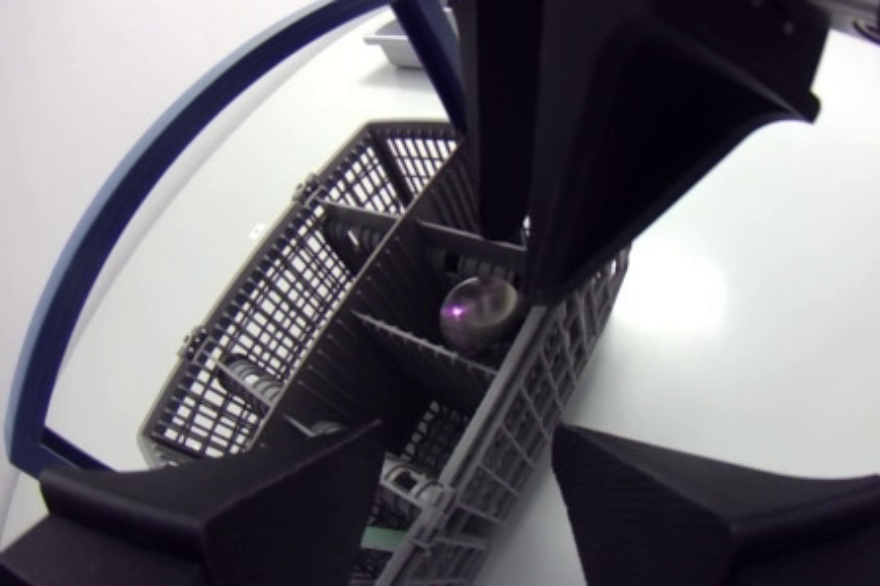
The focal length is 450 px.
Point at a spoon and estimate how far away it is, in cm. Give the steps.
Position in the image: (478, 312)
Endpoints: (463, 280), (495, 344)
Size in pixels = sqrt((495 - 463)^2 + (344 - 280)^2) = 72 px
True size: about 2.3 cm
Distance = focal length * true size / size in pixels = 450 * 2.3 / 72 = 14.4 cm
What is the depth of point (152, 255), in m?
0.475
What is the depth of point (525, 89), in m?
0.113
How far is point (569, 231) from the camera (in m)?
0.089
